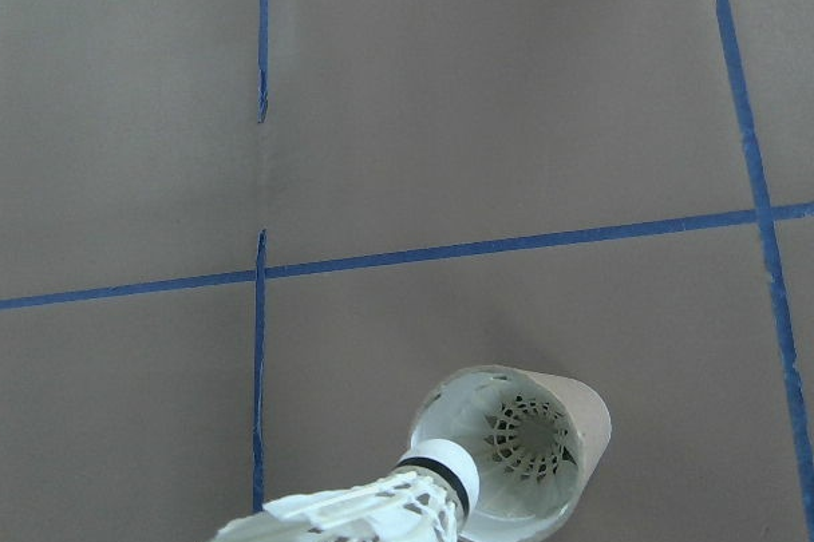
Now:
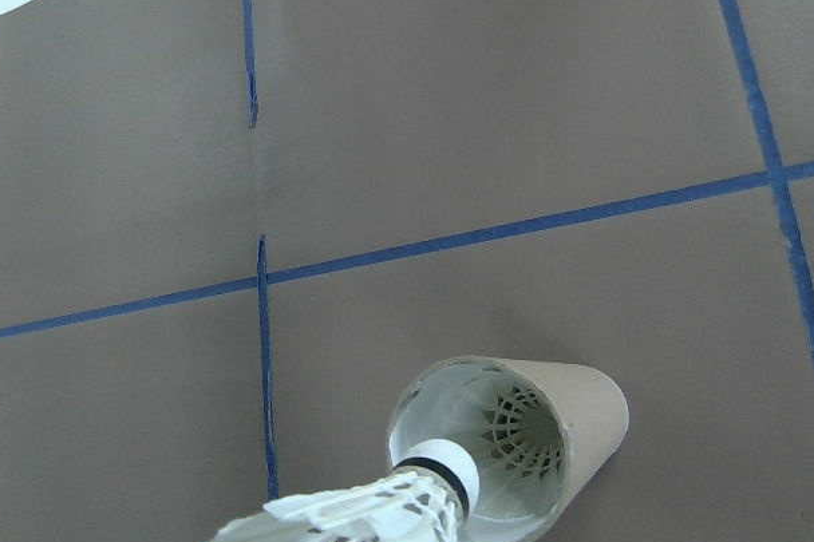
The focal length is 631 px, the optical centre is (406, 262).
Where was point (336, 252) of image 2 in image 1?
[337, 252]
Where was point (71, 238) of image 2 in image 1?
[65, 217]
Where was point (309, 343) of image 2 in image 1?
[305, 339]
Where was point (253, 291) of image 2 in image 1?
[251, 284]
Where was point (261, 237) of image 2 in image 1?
[262, 232]
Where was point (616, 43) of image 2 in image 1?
[623, 76]
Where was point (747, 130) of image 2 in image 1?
[740, 170]
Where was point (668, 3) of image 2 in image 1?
[675, 43]
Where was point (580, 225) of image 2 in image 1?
[577, 245]
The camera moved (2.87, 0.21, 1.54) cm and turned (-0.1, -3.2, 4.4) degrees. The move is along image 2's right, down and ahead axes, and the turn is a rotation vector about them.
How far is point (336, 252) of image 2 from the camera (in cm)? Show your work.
Same point in image 1: (337, 252)
Lens distortion: small
Without the rotation = (337, 252) rotated by (0.1, 3.2, -4.4) degrees = (372, 255)
Shift in x = 372 - 336 = 36 px
Pixels from centre = 372 - 406 = -34 px
Depth = (focal length * move right - pixels from centre * move ahead) / shift = (631 * 2.87 - (-34) * 1.54) / 36 = (1810.97 - (-52.36)) / 36 = 1863.33 / 36 = 51.8 cm
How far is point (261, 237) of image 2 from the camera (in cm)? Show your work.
Same point in image 1: (262, 232)
Lens distortion: small
Without the rotation = (262, 232) rotated by (0.1, 3.2, -4.4) degrees = (297, 241)
Shift in x = 297 - 261 = 36 px
Pixels from centre = 297 - 406 = -109 px
Depth = (focal length * move right - pixels from centre * move ahead) / shift = (631 * 2.87 - (-109) * 1.54) / 36 = (1810.97 - (-167.86)) / 36 = 1978.83 / 36 = 55.0 cm
